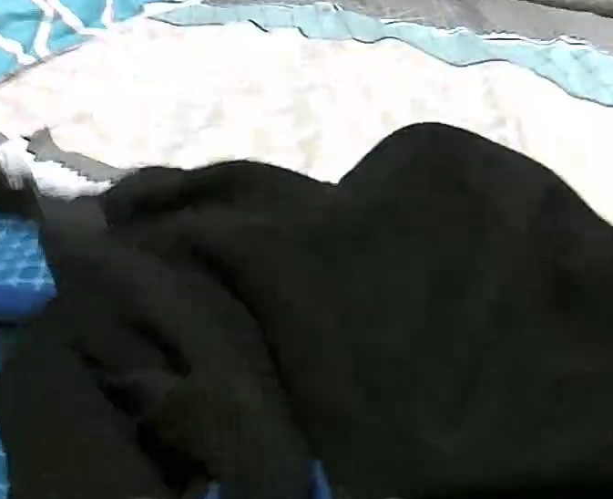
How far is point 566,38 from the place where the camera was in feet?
1.818

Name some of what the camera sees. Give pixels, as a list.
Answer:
- black pants (462,315)

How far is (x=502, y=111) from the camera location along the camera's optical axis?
45.0 cm

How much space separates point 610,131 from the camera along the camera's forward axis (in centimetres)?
42.1

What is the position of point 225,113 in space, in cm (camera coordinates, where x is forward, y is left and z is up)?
(49.9, 5.9, 10.2)

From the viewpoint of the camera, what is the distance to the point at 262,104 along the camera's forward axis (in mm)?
501

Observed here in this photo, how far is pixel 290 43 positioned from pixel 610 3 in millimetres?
317

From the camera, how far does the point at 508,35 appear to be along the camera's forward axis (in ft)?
1.887

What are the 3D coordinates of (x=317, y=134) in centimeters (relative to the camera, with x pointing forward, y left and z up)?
(43.5, -0.7, 7.4)

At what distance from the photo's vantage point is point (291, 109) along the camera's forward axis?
475mm

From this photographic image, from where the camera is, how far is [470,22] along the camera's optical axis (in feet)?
2.037

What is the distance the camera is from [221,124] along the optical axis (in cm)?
48.2
